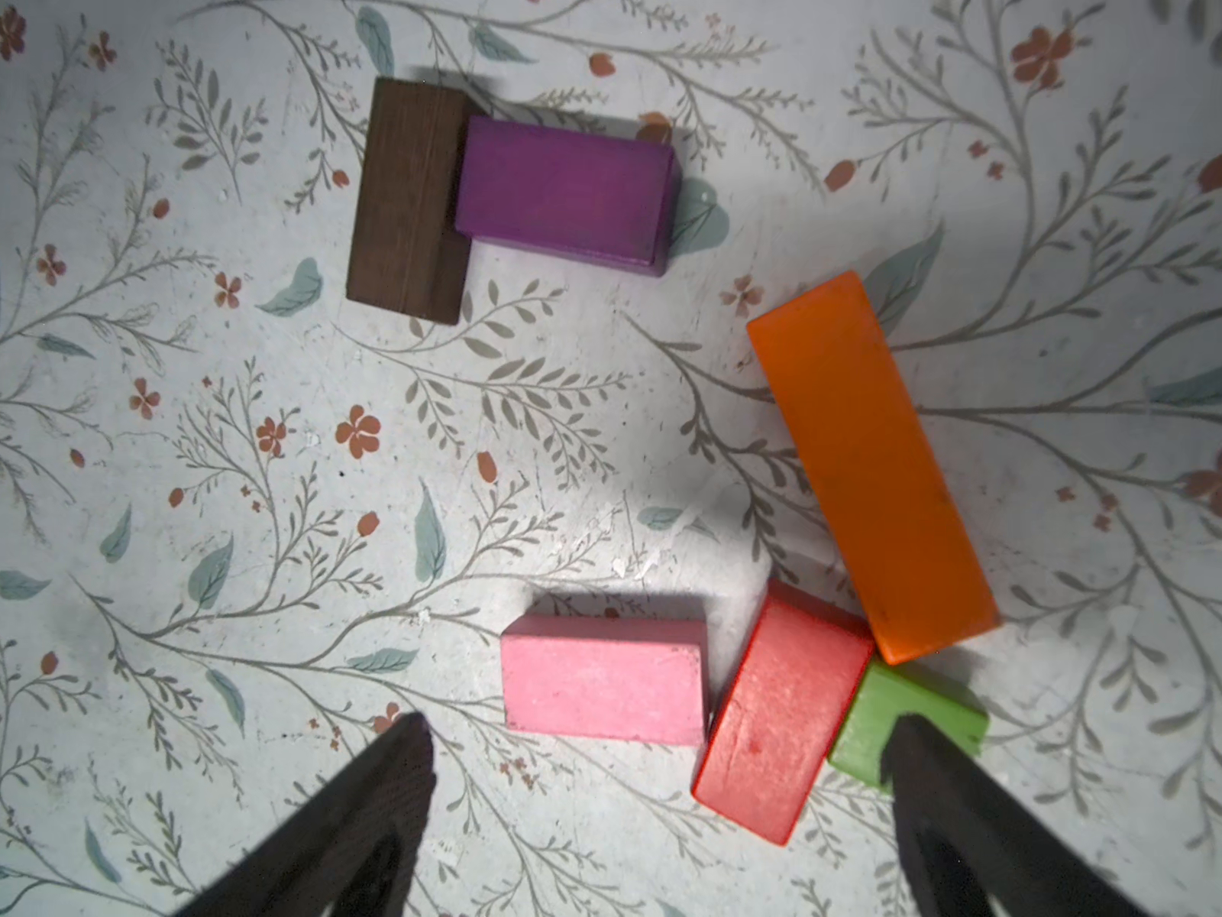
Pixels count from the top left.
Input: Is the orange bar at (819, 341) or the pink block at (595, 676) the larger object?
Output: the orange bar
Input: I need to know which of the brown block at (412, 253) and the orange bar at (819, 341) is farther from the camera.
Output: the brown block
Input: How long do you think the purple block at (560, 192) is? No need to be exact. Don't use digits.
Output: sixty millimetres
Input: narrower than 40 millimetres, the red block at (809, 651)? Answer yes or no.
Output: yes
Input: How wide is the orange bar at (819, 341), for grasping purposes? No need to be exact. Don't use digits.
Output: twenty-nine millimetres
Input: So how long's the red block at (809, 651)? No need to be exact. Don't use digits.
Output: sixty-two millimetres
